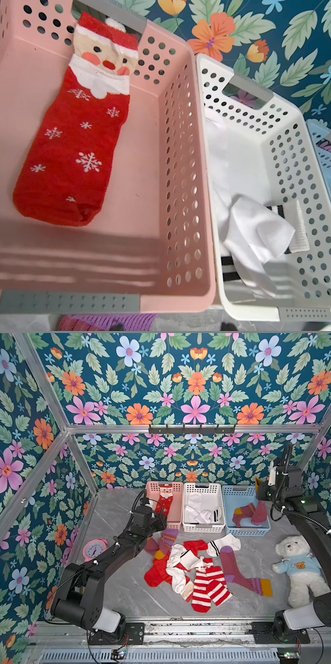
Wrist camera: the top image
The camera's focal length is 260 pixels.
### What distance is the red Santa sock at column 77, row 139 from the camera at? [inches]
10.7 in, roughly.

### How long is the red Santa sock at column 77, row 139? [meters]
Around 0.219 m, longest side.

